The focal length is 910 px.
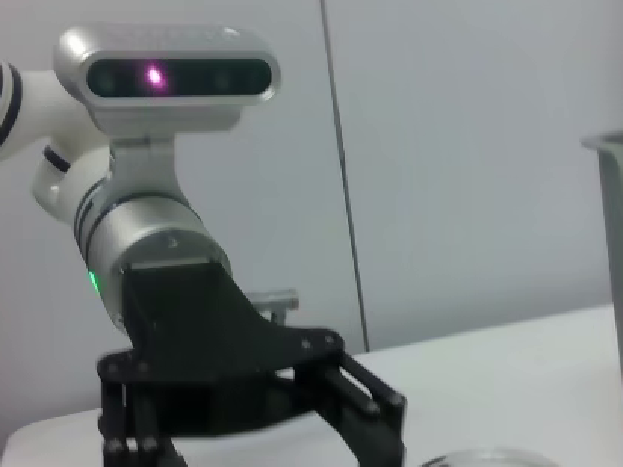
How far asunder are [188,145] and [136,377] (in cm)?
46.1

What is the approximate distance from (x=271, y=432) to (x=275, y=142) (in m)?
0.266

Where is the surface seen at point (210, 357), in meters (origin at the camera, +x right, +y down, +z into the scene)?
(-0.040, 0.049, 0.364)

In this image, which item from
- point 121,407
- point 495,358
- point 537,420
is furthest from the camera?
point 495,358

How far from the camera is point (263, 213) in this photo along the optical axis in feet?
2.676

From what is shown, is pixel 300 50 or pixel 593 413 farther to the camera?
pixel 300 50

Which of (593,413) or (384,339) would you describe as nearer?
(593,413)

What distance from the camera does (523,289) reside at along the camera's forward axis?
86.4cm

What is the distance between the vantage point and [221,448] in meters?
0.648

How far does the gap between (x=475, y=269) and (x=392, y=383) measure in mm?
184

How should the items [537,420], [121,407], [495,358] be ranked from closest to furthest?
1. [121,407]
2. [537,420]
3. [495,358]

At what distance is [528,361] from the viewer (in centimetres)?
72.2

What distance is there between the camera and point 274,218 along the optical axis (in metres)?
0.818

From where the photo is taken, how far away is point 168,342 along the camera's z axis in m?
0.369

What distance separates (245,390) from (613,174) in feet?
0.679

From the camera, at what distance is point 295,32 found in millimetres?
785

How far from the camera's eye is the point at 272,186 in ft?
2.664

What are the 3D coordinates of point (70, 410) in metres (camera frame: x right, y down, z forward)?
(-0.213, 0.156, 0.810)

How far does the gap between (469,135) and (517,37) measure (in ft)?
0.307

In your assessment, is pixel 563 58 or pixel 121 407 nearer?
pixel 121 407

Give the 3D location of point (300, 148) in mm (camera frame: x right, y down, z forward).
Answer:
(-10, -75, 808)

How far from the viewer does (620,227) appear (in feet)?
1.450

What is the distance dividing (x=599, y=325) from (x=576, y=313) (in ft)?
0.141
